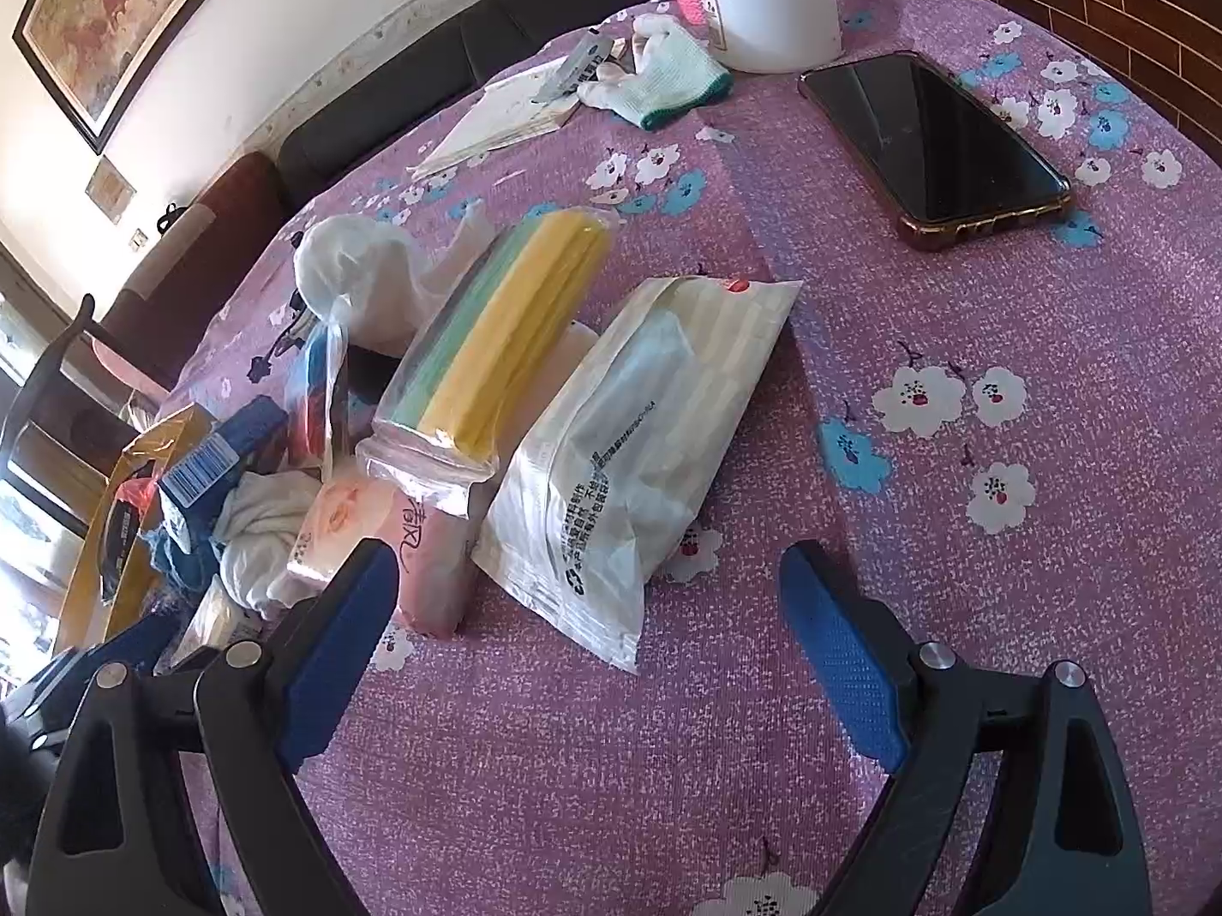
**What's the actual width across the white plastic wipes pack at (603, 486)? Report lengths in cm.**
about 4.5 cm

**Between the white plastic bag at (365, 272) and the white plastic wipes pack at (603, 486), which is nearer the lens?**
the white plastic wipes pack

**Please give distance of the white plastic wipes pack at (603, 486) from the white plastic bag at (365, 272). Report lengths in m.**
about 0.125 m

